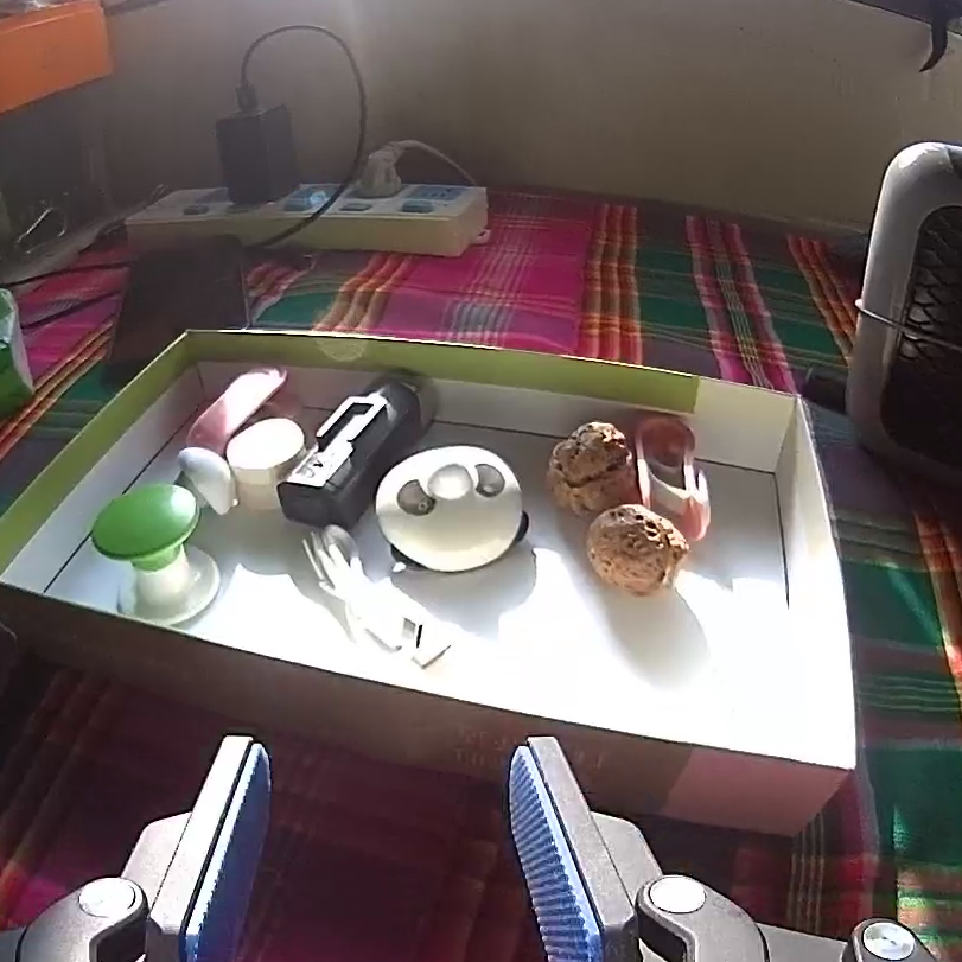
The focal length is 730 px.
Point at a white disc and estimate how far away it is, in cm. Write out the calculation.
Pixel: (451, 509)
Edge pixels: (376, 521), (522, 499)
Size in pixels = sqrt((522 - 376)**2 + (521 - 499)**2) = 148 px
Real size ~ 4.5 cm
Distance = focal length * real size / size in pixels = 730 * 4.5 / 148 = 22.2 cm
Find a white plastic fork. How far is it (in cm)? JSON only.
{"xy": [354, 592], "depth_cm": 21.9}
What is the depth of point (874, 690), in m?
0.175
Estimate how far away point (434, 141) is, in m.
0.505
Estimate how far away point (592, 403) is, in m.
0.247
